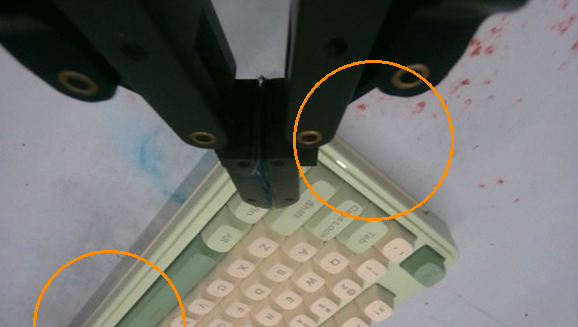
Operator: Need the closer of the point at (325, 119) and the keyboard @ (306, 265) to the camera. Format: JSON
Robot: {"result": "point at (325, 119)"}
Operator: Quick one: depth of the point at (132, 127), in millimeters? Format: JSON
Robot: {"result_mm": 145}
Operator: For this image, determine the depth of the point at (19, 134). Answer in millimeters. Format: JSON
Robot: {"result_mm": 141}
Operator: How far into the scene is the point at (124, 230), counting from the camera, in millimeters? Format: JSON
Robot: {"result_mm": 174}
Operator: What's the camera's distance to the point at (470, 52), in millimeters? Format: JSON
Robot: {"result_mm": 144}
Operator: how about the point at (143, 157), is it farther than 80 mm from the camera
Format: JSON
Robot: {"result": true}
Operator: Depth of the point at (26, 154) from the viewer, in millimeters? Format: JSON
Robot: {"result_mm": 146}
